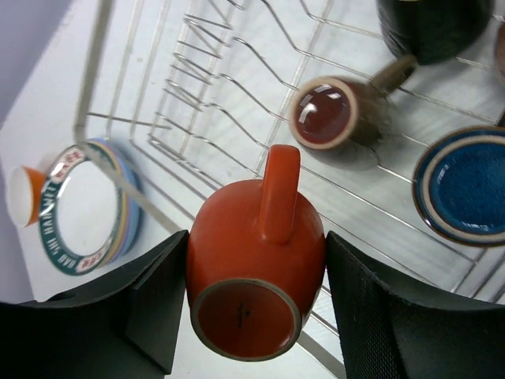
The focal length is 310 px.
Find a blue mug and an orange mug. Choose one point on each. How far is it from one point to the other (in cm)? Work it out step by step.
Blue mug: at (465, 185), depth ~ 14.9 cm
Orange mug: at (256, 253), depth ~ 10.8 cm
Difference in the image plane ~ 10.4 cm
Depth difference = 14.9 - 10.8 = 4.1 cm
Total distance = sqrt(difference in the image plane**2 + depth difference**2) = sqrt(10.4**2 + 4.1**2) = 11.2 cm
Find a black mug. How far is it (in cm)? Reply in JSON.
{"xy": [434, 28], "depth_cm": 17.6}
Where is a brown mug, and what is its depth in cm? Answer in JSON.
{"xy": [331, 114], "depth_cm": 17.4}
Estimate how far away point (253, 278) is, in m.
0.102
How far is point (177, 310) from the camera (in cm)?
12.1
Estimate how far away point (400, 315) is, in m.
0.066
